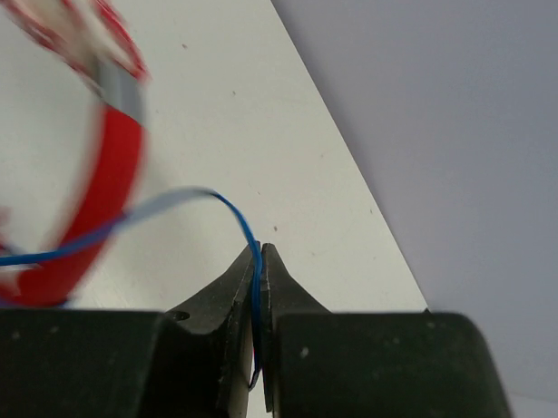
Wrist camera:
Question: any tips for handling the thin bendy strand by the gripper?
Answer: grip it gently and move slowly so it doesn't kink or snag.

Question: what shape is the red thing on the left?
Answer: a curved band

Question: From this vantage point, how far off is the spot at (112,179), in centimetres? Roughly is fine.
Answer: Approx. 11 cm.

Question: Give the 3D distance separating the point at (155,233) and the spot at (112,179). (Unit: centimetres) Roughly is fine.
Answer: Approx. 32 cm.

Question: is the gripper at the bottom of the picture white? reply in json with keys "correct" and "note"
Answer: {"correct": false, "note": "the gripper is black, not white"}

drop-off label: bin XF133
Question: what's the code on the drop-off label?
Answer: it's XF133

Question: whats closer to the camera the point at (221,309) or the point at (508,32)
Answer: The point at (221,309).

